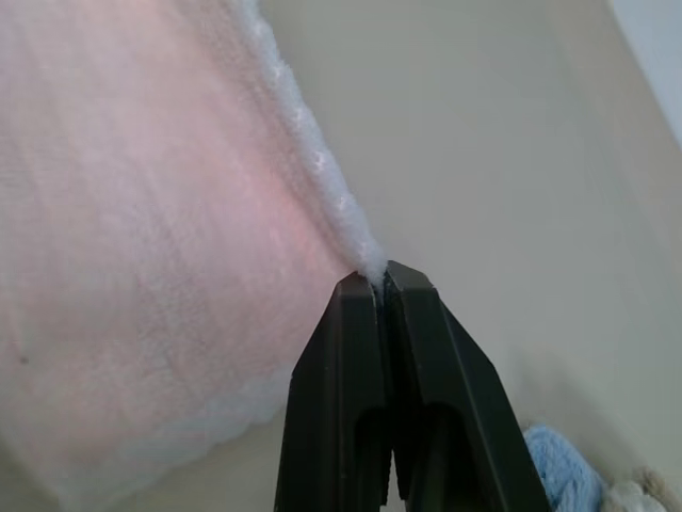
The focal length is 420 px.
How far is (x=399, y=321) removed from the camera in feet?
0.237

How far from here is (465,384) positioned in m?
0.061

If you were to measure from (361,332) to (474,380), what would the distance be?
1.9 cm

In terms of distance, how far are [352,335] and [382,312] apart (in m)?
0.016

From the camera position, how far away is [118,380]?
99 millimetres

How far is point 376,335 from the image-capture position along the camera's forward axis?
0.068 metres

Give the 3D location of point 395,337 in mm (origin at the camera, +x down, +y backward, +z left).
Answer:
(14, -72, -10)

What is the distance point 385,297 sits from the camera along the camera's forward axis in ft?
0.274

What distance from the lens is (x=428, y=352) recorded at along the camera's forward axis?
0.064 meters

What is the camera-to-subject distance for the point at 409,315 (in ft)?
0.229

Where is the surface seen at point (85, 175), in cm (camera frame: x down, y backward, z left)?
(-2.1, -11.1, 6.6)

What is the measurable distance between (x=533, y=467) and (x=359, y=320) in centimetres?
3.2

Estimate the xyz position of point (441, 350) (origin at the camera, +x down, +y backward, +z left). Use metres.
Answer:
(0.015, -0.065, -0.016)

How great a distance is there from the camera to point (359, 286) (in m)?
0.082

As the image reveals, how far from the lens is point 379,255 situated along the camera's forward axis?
0.092 metres
